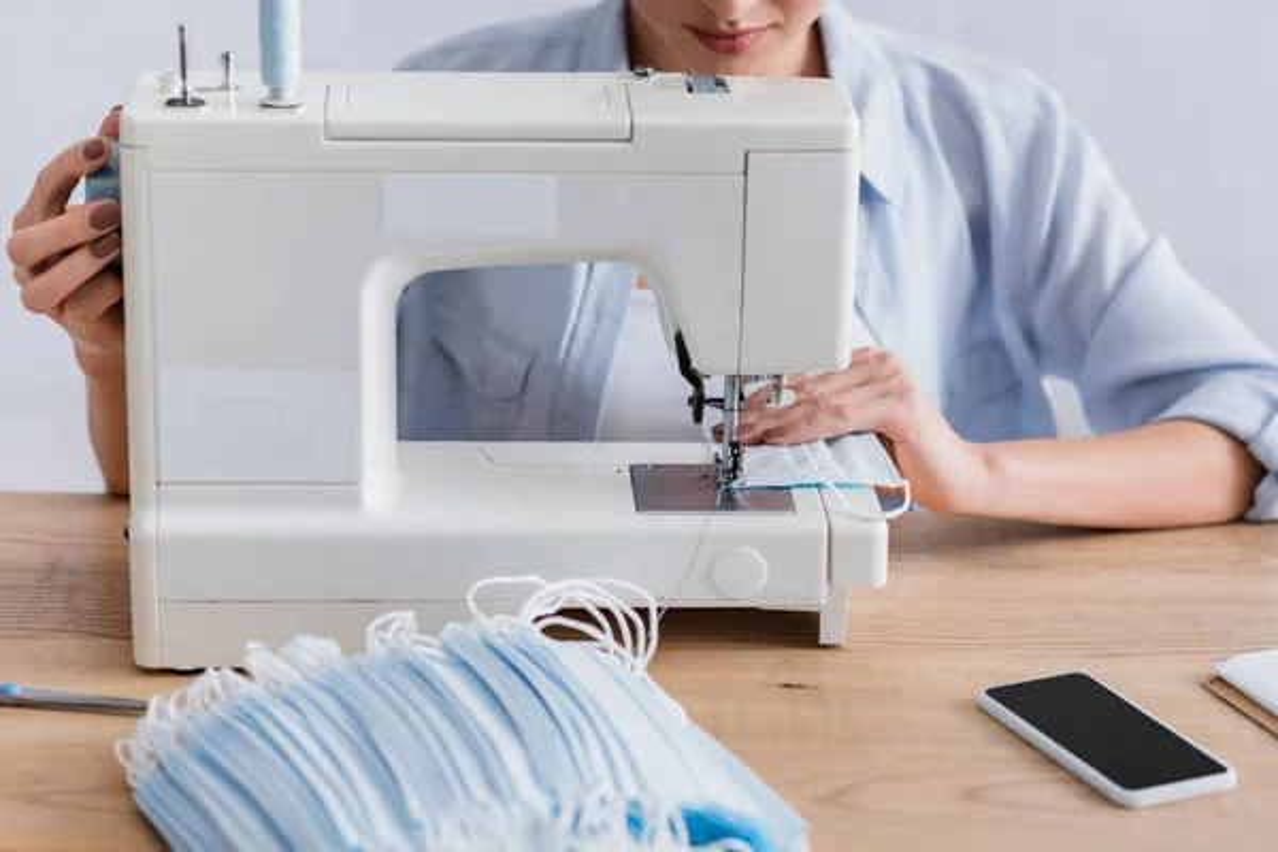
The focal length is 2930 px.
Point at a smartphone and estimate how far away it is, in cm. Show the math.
Location: (1106, 740)
Edge pixels: (989, 689), (1227, 789)
Span in the image = √((1227 - 989)² + (789 - 689)²) = 258 px
Physical span ≈ 12.4 cm
Distance from the camera = focal length × physical span / span in the image = 2930 × 12.4 / 258 = 140.8 cm
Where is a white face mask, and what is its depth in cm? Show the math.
Location: (823, 465)
Edge pixels: (744, 467), (895, 465)
Span in the image = √((895 - 744)² + (467 - 465)²) = 151 px
Physical span ≈ 8.1 cm
Distance from the camera = focal length × physical span / span in the image = 2930 × 8.1 / 151 = 157.2 cm
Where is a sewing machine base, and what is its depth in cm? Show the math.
Location: (463, 546)
Edge pixels: (137, 565), (885, 527)
Span in the image = √((885 - 137)² + (565 - 527)²) = 749 px
Physical span ≈ 38.3 cm
Distance from the camera = focal length × physical span / span in the image = 2930 × 38.3 / 749 = 149.8 cm
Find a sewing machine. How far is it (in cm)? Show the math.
Location: (318, 341)
Edge pixels: (133, 392), (848, 284)
Span in the image = √((848 - 133)² + (392 - 284)²) = 723 px
Physical span ≈ 36.3 cm
Distance from the camera = focal length × physical span / span in the image = 2930 × 36.3 / 723 = 147.1 cm
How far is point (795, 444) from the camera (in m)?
1.600
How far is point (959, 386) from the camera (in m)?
2.035
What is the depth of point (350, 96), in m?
1.464
